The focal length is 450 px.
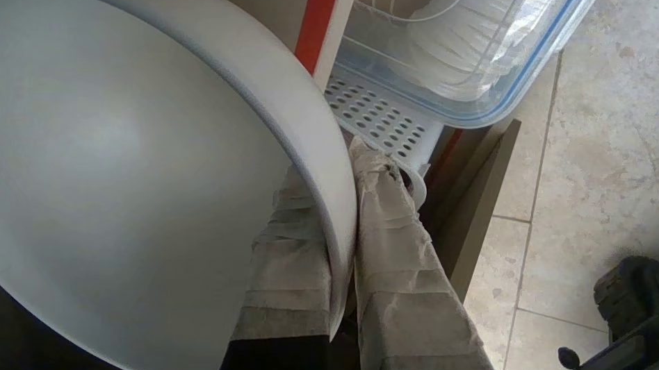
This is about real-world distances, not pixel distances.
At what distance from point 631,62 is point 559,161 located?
15.4cm

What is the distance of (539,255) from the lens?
74.0 cm

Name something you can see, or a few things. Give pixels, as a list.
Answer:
- dish [99, 164]

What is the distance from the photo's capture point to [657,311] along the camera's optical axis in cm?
54.6

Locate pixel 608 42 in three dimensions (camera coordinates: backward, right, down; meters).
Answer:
(-0.553, 0.332, -0.170)

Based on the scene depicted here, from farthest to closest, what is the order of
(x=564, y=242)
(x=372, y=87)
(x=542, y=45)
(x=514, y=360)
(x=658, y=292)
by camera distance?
(x=514, y=360)
(x=564, y=242)
(x=658, y=292)
(x=372, y=87)
(x=542, y=45)

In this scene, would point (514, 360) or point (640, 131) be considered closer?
point (640, 131)

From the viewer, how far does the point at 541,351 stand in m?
0.832

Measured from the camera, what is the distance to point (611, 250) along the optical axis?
0.678m

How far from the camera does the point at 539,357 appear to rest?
33.09 inches

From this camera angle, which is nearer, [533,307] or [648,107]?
[648,107]

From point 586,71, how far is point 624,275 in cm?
27.0

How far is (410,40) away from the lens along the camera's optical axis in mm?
349

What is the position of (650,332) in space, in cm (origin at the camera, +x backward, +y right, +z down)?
(-49.1, 33.9, 15.7)

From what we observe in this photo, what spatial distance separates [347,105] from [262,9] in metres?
0.306

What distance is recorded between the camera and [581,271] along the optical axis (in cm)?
71.7

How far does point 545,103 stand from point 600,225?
203mm

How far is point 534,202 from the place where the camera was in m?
0.697
